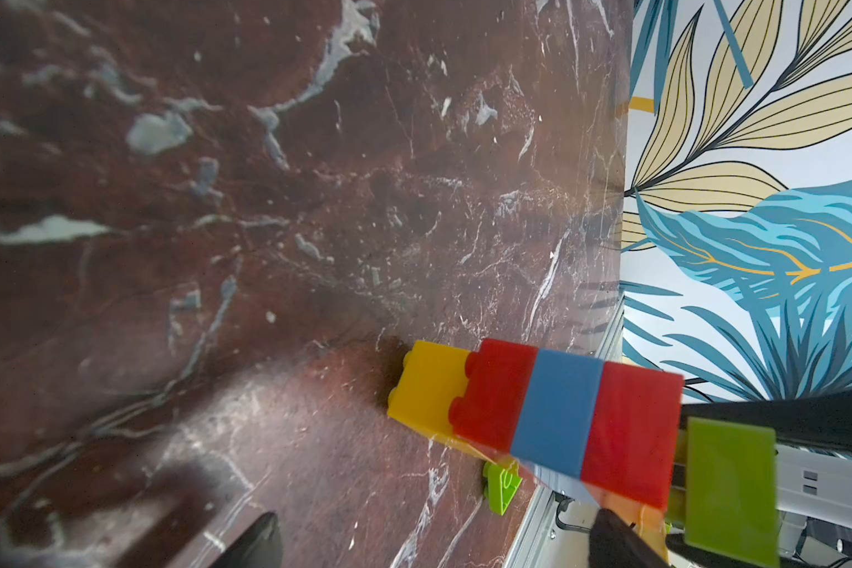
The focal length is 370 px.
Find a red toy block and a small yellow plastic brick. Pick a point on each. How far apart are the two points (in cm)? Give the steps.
Red toy block: at (627, 464), depth ≈ 9.2 cm
Small yellow plastic brick: at (434, 365), depth ≈ 13.9 cm
Offset across the image ≈ 5.0 cm
Depth offset = 13.9 − 9.2 = 4.7 cm
Straight-line distance = √(offset across the image² + depth offset²) = √(5.0² + 4.7²) = 6.9 cm
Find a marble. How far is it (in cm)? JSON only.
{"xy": [228, 185], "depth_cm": 9.4}
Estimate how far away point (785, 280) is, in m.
0.56
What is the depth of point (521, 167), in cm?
24.4
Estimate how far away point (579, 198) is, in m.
0.37
